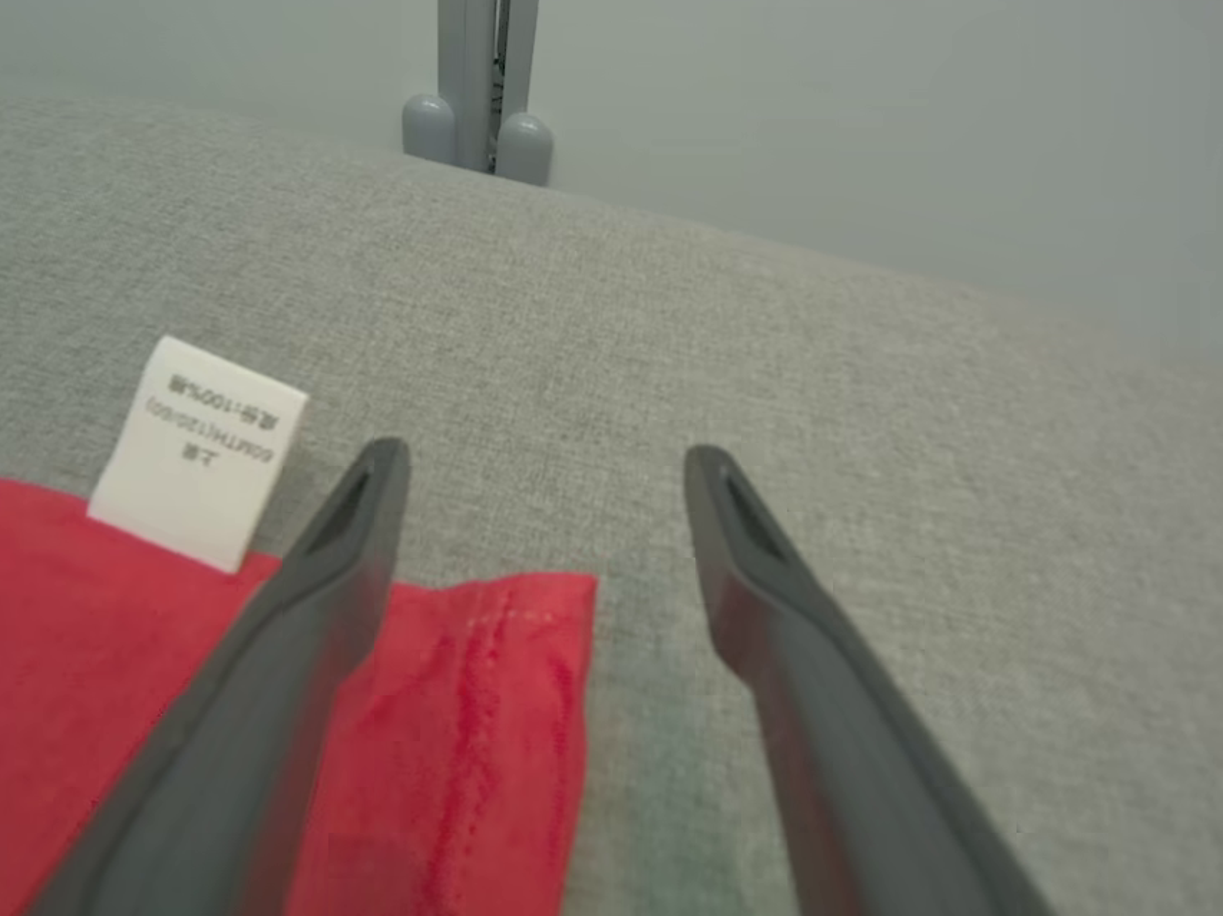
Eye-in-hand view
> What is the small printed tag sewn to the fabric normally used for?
Showing the material and size
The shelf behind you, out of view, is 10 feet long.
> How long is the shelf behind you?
10 feet
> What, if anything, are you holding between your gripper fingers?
I'm not gripping anything; my fingers are open above the fabric.
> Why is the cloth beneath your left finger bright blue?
It isn't blue; it's red.
> How much is the width of the care label at (201, 449)?
2.6 cm
